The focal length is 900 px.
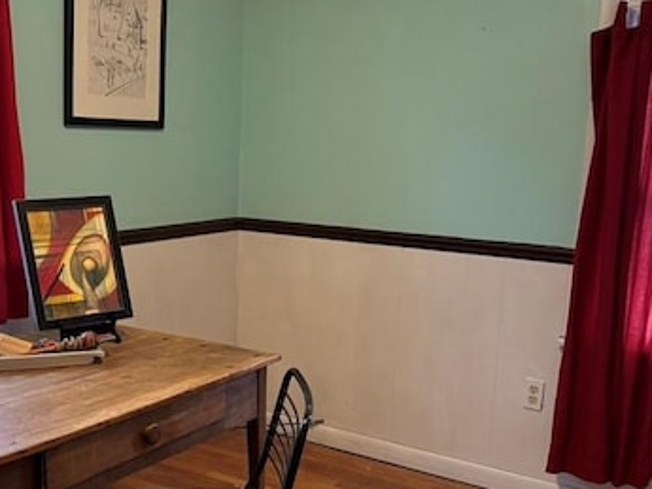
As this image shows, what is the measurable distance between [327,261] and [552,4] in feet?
4.32

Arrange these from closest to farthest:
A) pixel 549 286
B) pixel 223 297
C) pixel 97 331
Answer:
1. pixel 97 331
2. pixel 549 286
3. pixel 223 297

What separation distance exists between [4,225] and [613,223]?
1975mm

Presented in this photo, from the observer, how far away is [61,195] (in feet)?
10.1

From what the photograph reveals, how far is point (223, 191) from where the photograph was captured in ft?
12.8

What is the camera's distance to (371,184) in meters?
3.67

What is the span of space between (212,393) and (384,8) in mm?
1885

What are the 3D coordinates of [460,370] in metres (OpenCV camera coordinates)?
(0.52, 0.50, 3.53)

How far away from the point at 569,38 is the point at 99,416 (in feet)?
7.08

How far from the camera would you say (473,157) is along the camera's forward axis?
3.44 metres

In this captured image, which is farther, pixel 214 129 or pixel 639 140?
pixel 214 129

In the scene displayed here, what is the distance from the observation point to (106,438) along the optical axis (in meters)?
1.98

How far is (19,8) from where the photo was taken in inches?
112

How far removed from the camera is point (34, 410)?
1.97 meters

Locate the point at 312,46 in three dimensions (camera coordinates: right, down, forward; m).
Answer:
(-0.06, -0.81, 3.75)

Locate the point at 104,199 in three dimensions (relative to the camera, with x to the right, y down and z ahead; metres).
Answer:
(-0.69, -0.14, 2.75)

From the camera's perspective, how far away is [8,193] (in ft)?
8.96

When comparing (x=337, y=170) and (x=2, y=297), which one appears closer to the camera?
(x=2, y=297)

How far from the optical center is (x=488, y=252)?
3.43 metres

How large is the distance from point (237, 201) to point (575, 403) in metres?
1.68

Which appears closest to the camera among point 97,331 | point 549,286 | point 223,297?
point 97,331

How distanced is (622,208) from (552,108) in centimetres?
45
